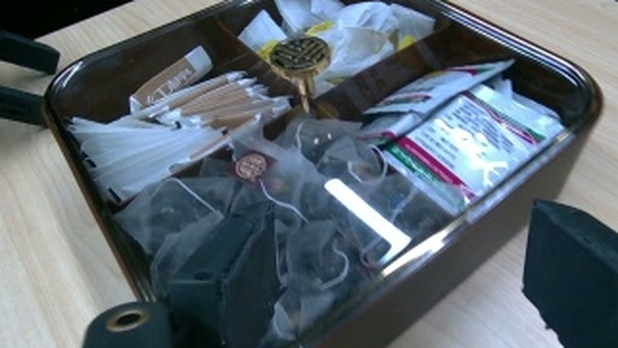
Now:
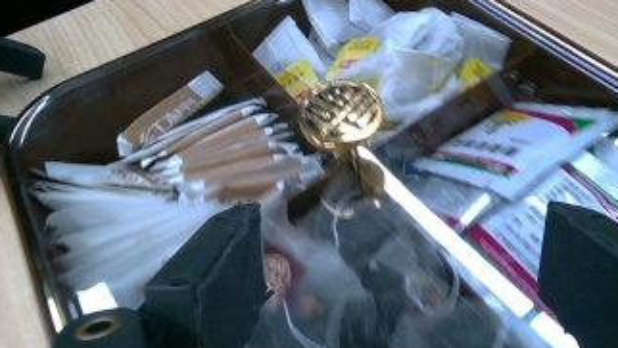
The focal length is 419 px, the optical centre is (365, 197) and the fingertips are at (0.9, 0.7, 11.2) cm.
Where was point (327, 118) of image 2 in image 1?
[289, 58]
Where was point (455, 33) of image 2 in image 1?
[392, 16]
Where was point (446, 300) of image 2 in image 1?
[377, 176]
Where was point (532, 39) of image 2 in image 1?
[449, 15]
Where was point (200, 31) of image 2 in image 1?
[194, 20]
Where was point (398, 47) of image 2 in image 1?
[347, 25]
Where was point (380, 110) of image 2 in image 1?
[328, 52]
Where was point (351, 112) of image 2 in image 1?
[307, 54]
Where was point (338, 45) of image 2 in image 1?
[303, 30]
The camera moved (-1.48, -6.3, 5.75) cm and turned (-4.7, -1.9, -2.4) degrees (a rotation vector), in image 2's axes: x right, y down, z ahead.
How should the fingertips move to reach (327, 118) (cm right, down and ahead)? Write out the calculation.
In image 1: (289, 58)
Lens distortion: small
Corrected for the turn = (289, 58) rotated by (4.7, 1.9, 2.4) degrees = (308, 17)
Disparity in y = 17 - 118 = -101 px
Pixels from centre = 17 - 197 = -180 px
Depth = (focal length * move down - pixels from centre * move ahead) / disparity = (419 * (-6.3) - (-180) * 5.75) / (-101) = (-2639.7 - (-1035)) / (-101) = -1604.7 / (-101) = 15.9 cm
Right of the camera = (x - centre x) * depth / focal length = (327 - 365) * 15.9 / 419 = -1.4 cm
Down from the camera = (y - centre y) * depth / focal length = (118 - 197) * 15.9 / 419 = -3.0 cm
Offset = (right, down, depth) - fingertips = (-1.4, -3.0, 15.9) - (0.9, 0.7, 11.2) = (-2.3, -3.7, 4.7) cm
Between the fingers? no
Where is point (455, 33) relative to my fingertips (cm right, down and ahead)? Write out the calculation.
In image 1: (392, 16)
Lens distortion: small
Corrected for the turn = (392, 16) rotated by (4.7, 1.9, 2.4) degrees = (416, -25)
Disparity in y = -25 - 33 = -58 px
Pixels from centre = -25 - 197 = -222 px
Depth = (focal length * move down - pixels from centre * move ahead) / disparity = (419 * (-6.3) - (-222) * 5.75) / (-58) = (-2639.7 - (-1276.5)) / (-58) = -1363.2 / (-58) = 23.5 cm
Right of the camera = (x - centre x) * depth / focal length = (455 - 365) * 23.5 / 419 = 5.0 cm
Down from the camera = (y - centre y) * depth / focal length = (33 - 197) * 23.5 / 419 = -9.2 cm
Offset = (right, down, depth) - fingertips = (5.0, -9.2, 23.5) - (0.9, 0.7, 11.2) = (4.1, -9.9, 12.3) cm
Between the fingers? no
